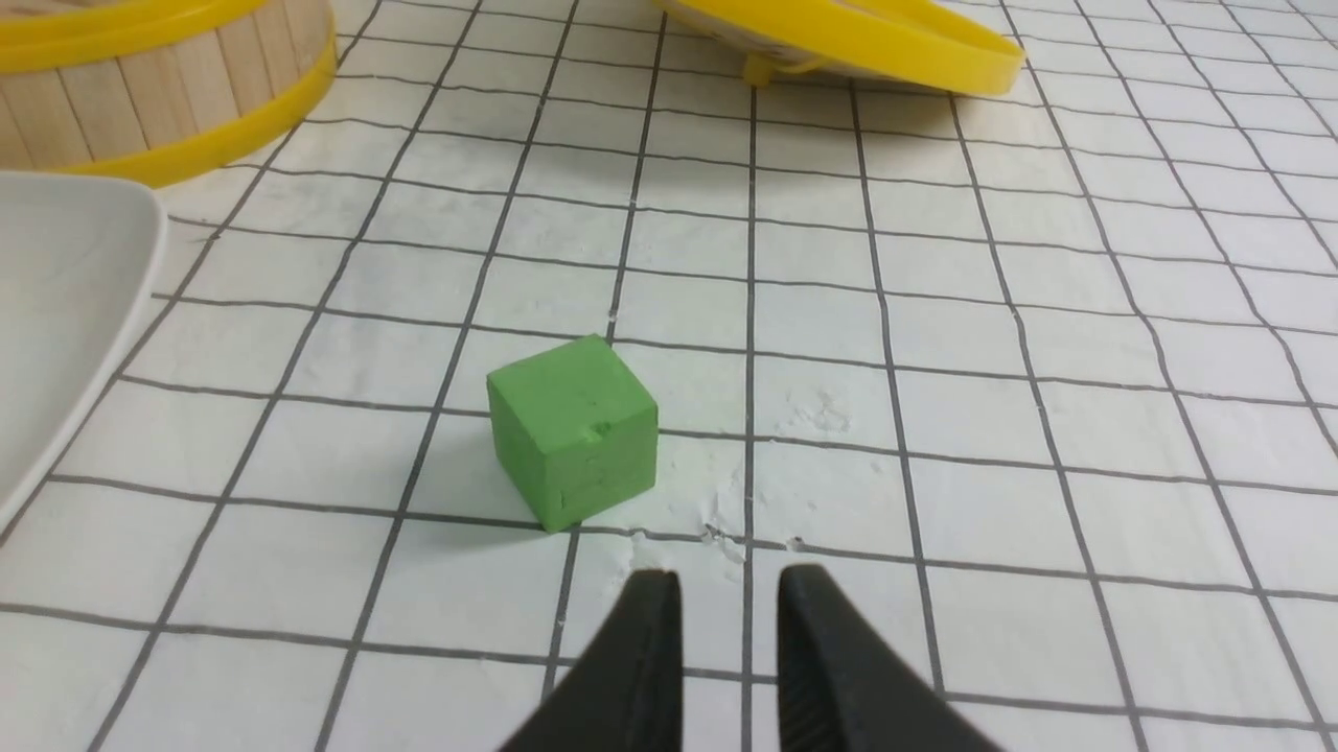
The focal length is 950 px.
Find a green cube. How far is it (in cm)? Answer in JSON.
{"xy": [573, 408], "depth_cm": 24.4}
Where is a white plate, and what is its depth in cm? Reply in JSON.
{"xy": [81, 222], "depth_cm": 31.5}
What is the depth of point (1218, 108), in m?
0.469
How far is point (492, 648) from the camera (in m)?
0.233
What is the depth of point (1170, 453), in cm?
29.6
